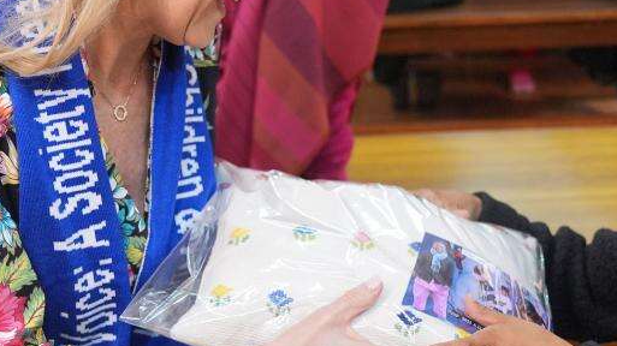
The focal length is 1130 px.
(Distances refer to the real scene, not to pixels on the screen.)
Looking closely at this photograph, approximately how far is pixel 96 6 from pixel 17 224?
0.22 metres

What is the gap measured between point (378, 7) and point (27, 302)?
0.91 meters

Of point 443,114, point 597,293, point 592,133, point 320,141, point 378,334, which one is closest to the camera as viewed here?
point 378,334

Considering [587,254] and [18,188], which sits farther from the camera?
[587,254]

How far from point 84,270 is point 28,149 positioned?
13cm

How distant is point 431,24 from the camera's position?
3129mm

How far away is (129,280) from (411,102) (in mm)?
3168

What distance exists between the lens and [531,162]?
2.26 m

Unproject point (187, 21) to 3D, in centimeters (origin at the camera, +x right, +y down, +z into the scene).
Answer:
(-12, -15, 117)

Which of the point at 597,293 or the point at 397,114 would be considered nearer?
the point at 597,293

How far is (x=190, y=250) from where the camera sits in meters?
1.20

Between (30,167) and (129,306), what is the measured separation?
6.5 inches

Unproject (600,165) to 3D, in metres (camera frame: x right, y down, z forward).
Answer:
(0.58, -0.01, 2.22)

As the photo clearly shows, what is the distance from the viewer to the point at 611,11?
3133 millimetres

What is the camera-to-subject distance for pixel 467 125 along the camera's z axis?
8.60 feet

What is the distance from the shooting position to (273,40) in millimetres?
1790

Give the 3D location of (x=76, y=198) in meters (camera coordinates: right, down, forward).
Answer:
(-0.23, 0.02, 1.16)

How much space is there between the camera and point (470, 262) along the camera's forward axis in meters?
1.20

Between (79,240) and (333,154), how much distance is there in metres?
0.81

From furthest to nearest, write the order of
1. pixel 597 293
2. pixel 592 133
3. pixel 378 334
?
pixel 592 133
pixel 597 293
pixel 378 334

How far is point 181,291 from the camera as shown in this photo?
116 cm

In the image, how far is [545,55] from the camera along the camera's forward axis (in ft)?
15.0
